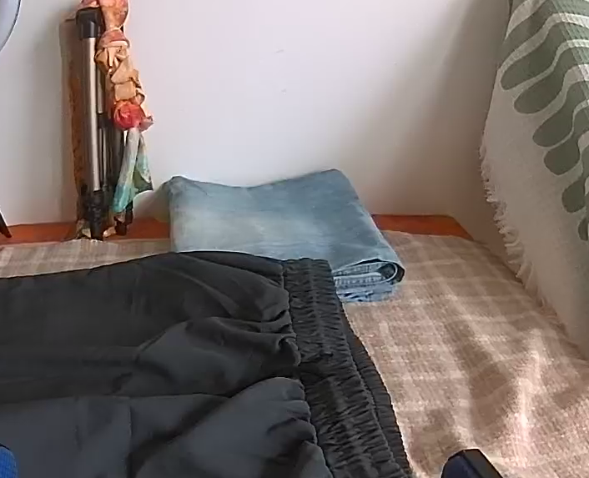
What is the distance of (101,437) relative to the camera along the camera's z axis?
0.32 metres

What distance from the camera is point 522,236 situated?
0.61 metres

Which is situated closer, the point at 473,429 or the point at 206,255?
the point at 473,429

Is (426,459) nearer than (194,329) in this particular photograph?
Yes

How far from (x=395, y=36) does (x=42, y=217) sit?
57.3 cm

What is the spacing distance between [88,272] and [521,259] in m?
0.52

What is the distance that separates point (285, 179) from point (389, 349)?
1.117ft

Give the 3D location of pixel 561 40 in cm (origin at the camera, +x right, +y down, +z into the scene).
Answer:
(34.9, -26.0, 56.5)

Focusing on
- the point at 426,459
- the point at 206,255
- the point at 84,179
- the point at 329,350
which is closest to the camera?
the point at 426,459

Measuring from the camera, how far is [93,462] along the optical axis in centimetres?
30.9

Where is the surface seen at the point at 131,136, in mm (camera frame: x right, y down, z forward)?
(-198, -130, 607)

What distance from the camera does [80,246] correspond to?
614 mm

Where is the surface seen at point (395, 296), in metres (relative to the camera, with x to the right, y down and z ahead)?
(0.112, 0.062, 0.560)

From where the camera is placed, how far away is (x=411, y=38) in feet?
2.22

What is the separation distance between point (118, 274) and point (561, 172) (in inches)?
21.37

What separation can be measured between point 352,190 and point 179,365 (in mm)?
375

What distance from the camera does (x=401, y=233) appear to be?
696mm

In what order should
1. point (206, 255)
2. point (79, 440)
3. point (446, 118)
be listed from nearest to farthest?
point (79, 440) → point (206, 255) → point (446, 118)

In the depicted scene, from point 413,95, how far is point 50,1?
0.51 metres

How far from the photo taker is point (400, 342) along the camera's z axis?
1.588 feet

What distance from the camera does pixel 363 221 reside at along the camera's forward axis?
0.63 meters

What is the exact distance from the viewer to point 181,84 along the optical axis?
0.66m
